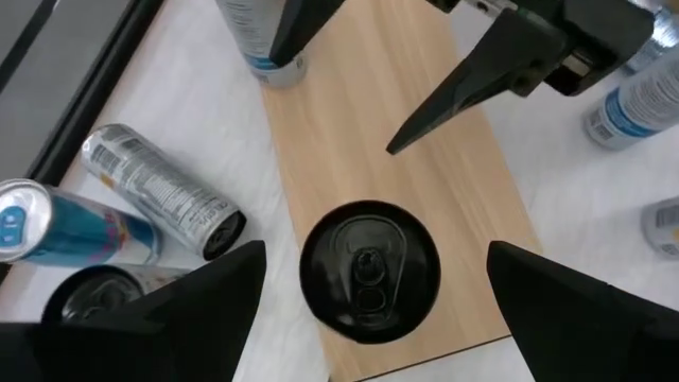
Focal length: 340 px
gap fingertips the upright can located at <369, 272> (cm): 2.2
